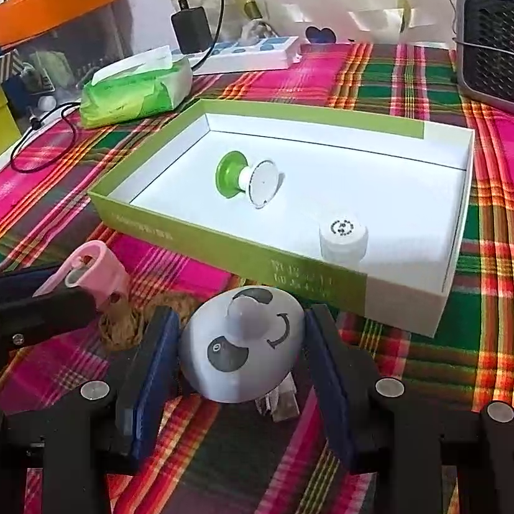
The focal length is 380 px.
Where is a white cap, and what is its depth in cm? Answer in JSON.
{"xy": [340, 233], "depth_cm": 20.2}
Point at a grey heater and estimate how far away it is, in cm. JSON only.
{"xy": [513, 25], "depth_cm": 23.9}
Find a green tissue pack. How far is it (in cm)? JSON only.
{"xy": [147, 84], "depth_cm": 42.5}
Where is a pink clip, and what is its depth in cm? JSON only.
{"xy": [92, 267], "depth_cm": 15.9}
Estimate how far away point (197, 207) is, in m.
0.28
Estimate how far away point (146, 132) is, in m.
0.40
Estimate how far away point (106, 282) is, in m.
0.16
